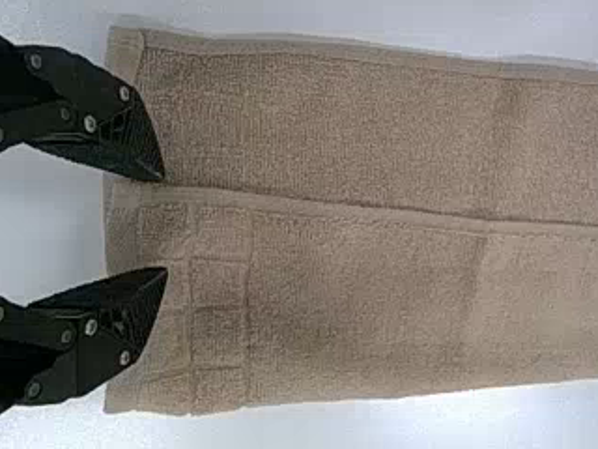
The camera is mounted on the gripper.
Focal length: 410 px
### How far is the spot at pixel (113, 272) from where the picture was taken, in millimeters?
214 mm

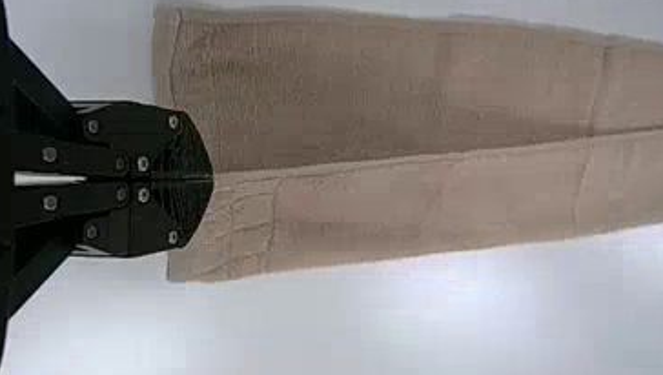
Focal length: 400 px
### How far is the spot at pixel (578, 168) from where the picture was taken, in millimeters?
415 mm

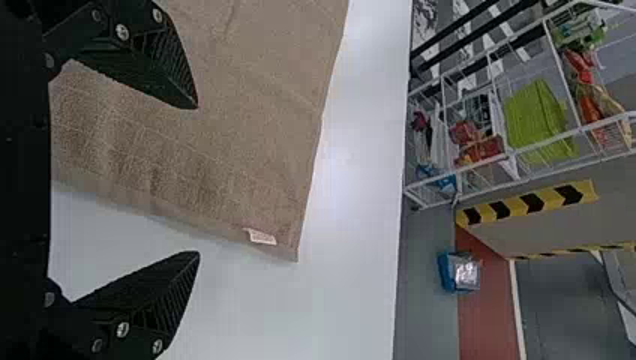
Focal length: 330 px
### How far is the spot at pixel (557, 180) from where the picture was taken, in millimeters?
1884 mm

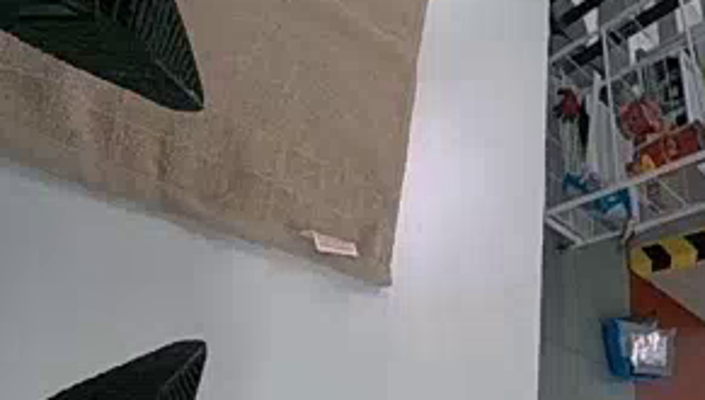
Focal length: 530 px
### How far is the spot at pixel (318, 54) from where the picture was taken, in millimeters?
386 mm

